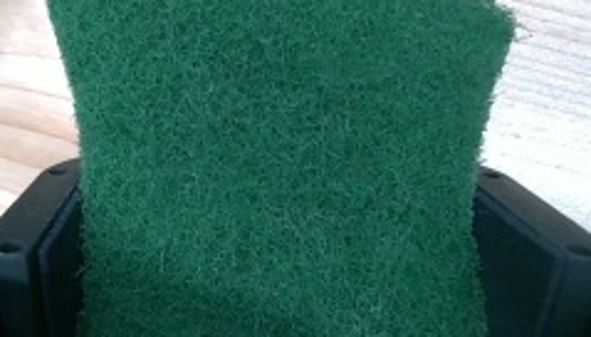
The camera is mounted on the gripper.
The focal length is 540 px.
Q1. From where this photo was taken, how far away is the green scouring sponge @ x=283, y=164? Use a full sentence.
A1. The scene depth at the green scouring sponge @ x=283, y=164 is 71 mm.

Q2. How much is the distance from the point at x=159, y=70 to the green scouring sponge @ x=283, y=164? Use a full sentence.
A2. The point at x=159, y=70 and the green scouring sponge @ x=283, y=164 sit about 20 mm from each other.

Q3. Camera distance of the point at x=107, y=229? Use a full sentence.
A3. The estimated depth of the point at x=107, y=229 from the camera is 72 mm.

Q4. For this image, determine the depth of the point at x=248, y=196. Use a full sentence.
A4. In this image, the depth of the point at x=248, y=196 is roughly 71 mm.

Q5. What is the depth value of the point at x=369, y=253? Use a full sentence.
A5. By my estimate, the point at x=369, y=253 is 73 mm from the camera.

